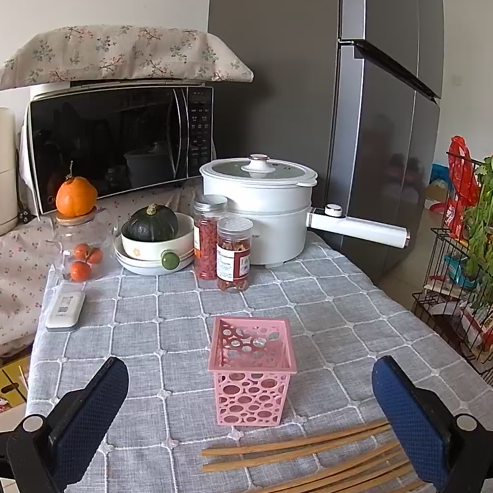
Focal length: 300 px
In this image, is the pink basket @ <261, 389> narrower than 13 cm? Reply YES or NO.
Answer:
YES
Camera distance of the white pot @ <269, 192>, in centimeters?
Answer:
51.3 cm from the camera.
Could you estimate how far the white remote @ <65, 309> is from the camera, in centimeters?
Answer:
42.3 cm, roughly.
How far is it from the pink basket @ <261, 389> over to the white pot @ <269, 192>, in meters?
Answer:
I'd say 0.351 m.
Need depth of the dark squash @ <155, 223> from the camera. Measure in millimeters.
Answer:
Its depth is about 543 mm.
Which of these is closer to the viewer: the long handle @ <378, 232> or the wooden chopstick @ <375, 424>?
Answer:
The nearer one is the wooden chopstick.
